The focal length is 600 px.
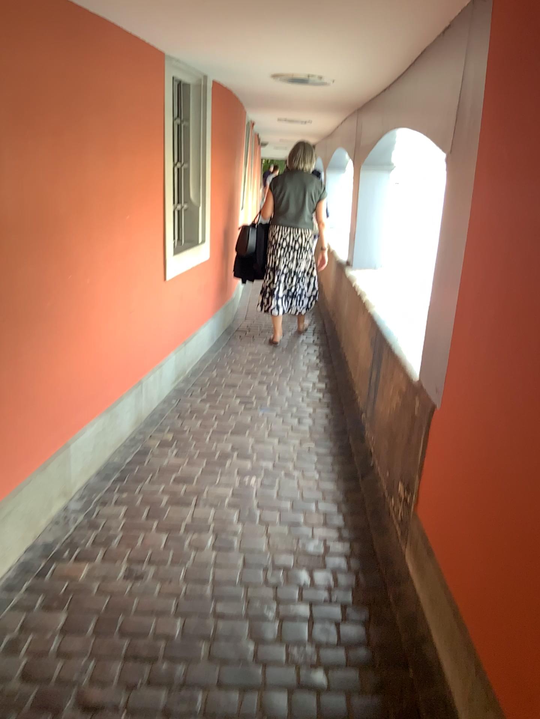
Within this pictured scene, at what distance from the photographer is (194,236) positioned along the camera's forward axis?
4.27 m

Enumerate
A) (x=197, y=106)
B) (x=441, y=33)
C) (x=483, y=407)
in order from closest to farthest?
(x=483, y=407)
(x=441, y=33)
(x=197, y=106)

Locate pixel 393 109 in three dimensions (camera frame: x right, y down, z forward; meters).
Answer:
(0.69, -1.35, 3.34)

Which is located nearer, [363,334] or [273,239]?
[363,334]

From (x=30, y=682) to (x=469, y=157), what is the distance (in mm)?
2052

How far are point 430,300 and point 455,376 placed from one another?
373mm

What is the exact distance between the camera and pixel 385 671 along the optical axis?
179cm

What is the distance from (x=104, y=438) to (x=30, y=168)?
1.39 meters

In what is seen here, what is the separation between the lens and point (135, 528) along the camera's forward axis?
2.45 m

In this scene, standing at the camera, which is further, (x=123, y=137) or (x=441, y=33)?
(x=123, y=137)

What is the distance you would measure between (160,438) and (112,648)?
1517 mm

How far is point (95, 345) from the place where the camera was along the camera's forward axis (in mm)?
2771

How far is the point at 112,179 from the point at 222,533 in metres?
1.66

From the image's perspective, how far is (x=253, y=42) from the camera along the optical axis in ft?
8.91

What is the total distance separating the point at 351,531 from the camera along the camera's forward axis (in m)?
2.50

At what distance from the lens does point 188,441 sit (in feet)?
10.7

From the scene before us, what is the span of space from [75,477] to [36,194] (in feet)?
4.13

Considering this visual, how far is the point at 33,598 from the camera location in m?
2.02

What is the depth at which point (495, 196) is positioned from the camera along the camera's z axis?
1586 mm

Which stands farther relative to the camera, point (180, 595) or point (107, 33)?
point (107, 33)

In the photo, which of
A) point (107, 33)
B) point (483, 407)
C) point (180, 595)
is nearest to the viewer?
point (483, 407)

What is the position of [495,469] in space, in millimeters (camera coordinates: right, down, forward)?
(574, 299, 1525)

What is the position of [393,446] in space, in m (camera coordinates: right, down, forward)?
(0.54, 0.41, 2.58)
